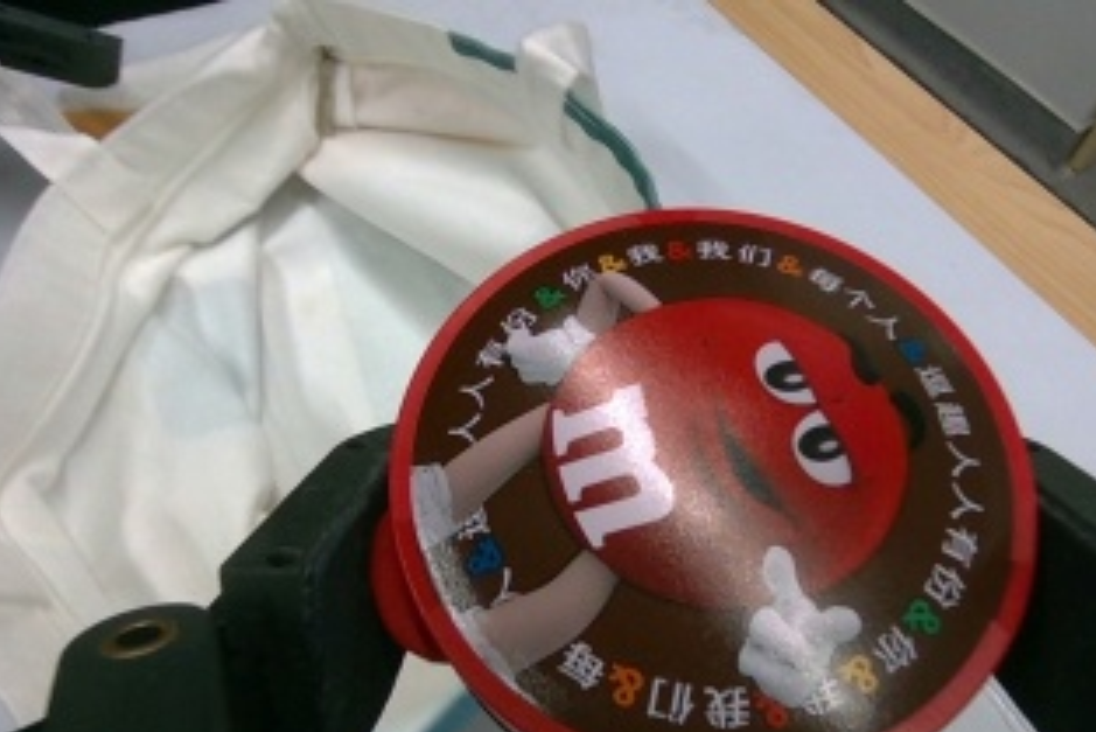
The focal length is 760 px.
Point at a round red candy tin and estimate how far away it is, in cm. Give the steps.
Position in the image: (716, 509)
Endpoints: (393, 507), (1034, 507)
Size in pixels = 1034 - 393 = 641 px
Actual size ~ 6.4 cm
Depth = focal length * actual size / size in pixels = 760 * 6.4 / 641 = 7.6 cm
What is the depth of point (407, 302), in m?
0.34
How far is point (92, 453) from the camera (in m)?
0.27
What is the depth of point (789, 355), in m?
0.09
